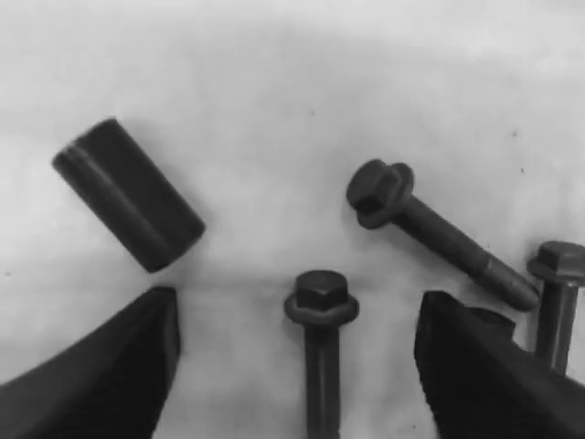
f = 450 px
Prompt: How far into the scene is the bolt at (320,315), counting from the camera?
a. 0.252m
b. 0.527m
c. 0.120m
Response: c. 0.120m

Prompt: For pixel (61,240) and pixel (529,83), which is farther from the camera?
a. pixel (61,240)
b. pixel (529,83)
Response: b. pixel (529,83)

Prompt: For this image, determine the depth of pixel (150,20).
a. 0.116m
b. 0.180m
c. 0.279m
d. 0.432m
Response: a. 0.116m

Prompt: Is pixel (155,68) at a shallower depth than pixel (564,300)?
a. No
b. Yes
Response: b. Yes

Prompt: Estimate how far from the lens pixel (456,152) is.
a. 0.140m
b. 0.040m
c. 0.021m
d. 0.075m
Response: a. 0.140m

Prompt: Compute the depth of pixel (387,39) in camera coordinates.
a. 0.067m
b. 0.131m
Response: b. 0.131m

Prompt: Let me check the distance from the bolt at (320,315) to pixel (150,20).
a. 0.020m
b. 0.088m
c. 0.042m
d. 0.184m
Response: b. 0.088m

